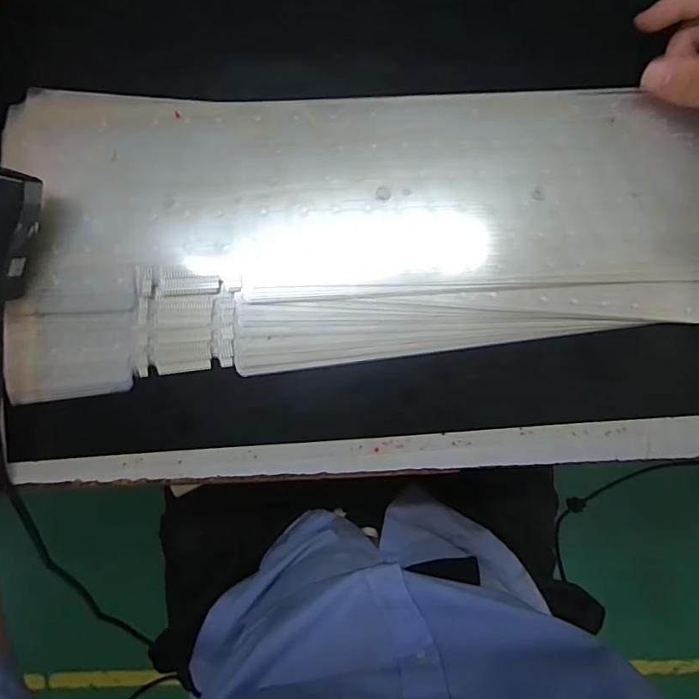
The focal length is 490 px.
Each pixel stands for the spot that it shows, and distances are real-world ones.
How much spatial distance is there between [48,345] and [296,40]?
0.241 metres

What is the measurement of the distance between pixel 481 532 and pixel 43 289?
43.7cm

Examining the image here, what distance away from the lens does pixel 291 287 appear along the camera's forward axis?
0.938 ft

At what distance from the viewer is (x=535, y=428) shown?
303 mm

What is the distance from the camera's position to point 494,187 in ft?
0.945

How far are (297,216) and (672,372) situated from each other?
0.249 m

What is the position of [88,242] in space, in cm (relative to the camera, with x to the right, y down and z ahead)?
(-15.2, -6.3, 28.6)

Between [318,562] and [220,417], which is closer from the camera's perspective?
[220,417]

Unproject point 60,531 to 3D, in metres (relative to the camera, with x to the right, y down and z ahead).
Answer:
(-0.252, 0.158, 0.428)

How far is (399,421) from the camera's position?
0.987 ft

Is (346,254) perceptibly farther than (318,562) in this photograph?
No

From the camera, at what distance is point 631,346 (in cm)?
29.7

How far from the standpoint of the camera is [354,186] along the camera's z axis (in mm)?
285

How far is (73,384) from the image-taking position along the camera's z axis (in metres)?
0.299

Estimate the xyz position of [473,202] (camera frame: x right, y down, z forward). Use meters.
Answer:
(0.074, -0.088, 0.287)

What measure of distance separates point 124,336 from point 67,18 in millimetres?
182

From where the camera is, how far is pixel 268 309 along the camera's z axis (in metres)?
0.289

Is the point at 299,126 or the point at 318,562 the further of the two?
the point at 318,562

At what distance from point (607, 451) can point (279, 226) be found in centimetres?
24.6

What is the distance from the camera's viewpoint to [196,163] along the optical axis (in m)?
0.287

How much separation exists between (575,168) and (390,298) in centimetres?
13.5
